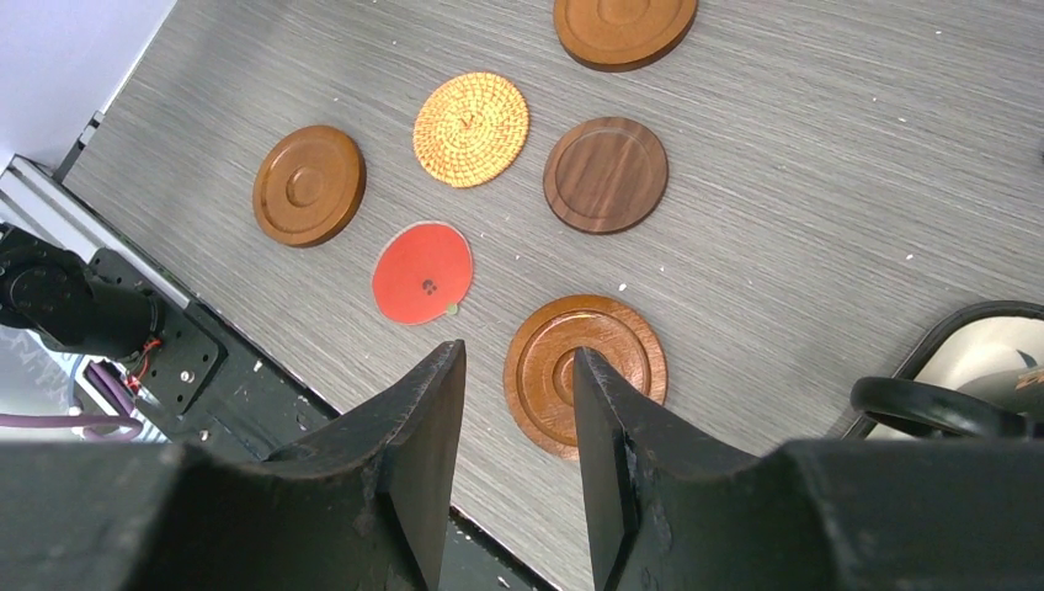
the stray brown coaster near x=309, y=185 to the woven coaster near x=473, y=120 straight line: 15.6 centimeters
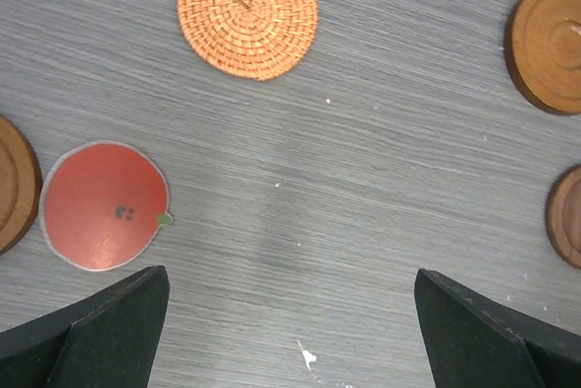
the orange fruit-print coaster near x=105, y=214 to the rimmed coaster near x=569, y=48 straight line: 37.9 centimeters
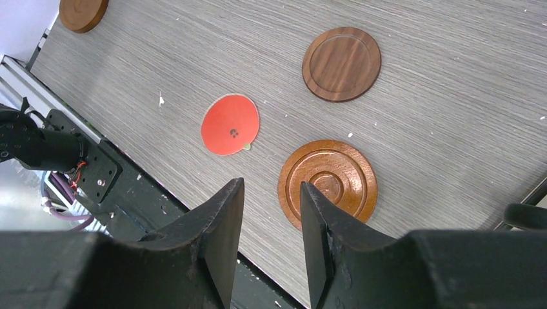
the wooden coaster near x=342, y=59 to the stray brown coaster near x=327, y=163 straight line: 12.2 centimeters
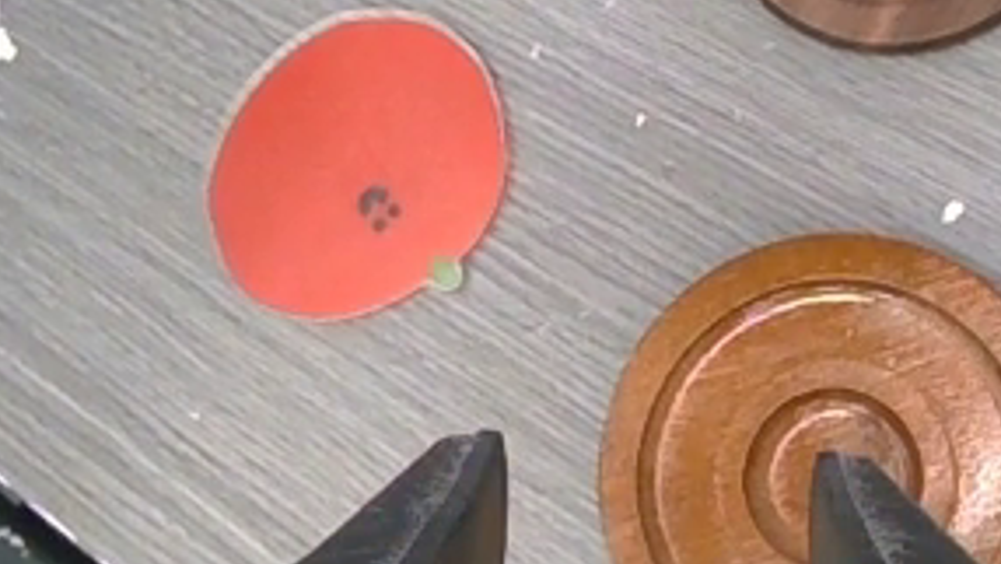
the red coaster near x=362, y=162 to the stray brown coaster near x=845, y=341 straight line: 13.8 centimeters
